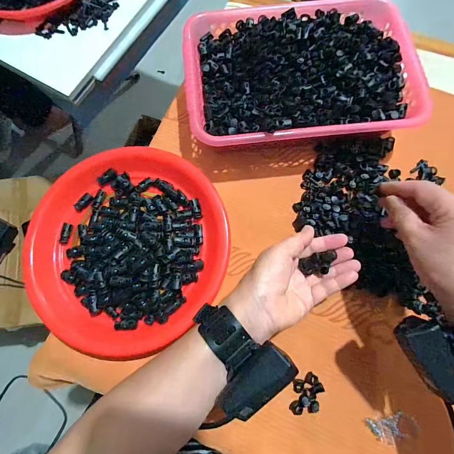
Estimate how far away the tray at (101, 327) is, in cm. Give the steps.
Edge pixels: (126, 146), (126, 360)
Physical size: about 27.4 cm
Apparent size = 360 - 146 = 214 px
Focal length: about 290 px
Depth = focal length * physical size / apparent size = 290 * 27.4 / 214 = 37.1 cm
